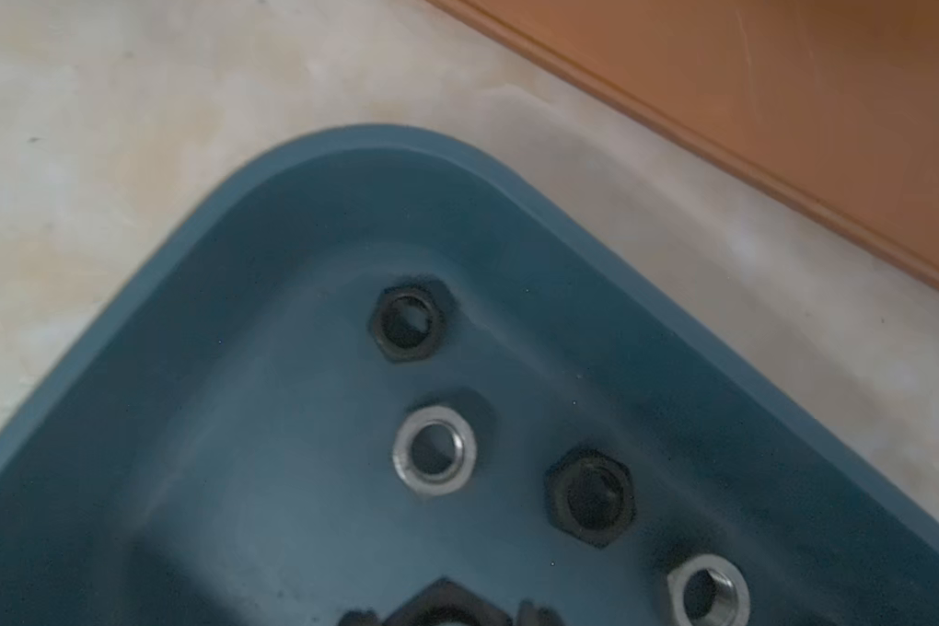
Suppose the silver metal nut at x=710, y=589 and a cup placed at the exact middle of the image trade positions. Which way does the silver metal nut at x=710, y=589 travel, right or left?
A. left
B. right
A

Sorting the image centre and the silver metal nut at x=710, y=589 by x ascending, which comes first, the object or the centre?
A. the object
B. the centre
B

